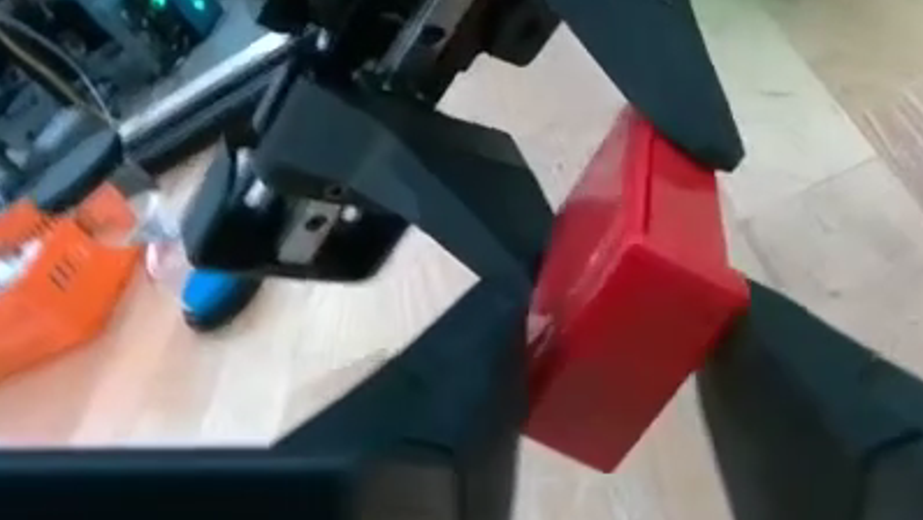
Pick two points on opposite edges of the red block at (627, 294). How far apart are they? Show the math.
True size: about 4.3 cm
Edge pixels: (534, 435), (709, 172)
Apparent size = sqrt((709 - 534)^2 + (435 - 172)^2) = 316 px
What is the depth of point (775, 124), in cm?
26.5
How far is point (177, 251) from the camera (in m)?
0.36
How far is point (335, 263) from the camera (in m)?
0.20
